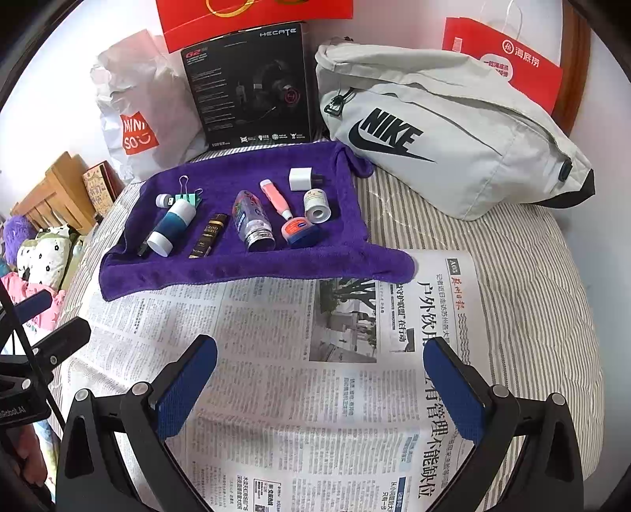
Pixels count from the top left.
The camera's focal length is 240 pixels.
> The green binder clip should sit in the middle of the final image. Adding canvas is not allowed, only trimming: which side, right or left?
Right.
> Project the centers of the blue-and-white bottle at pixel (174,227) and the tape roll onto the image's horizontal axis. Which end of the resulting interval, left or right, comes from the blue-and-white bottle at pixel (174,227)?
Left.
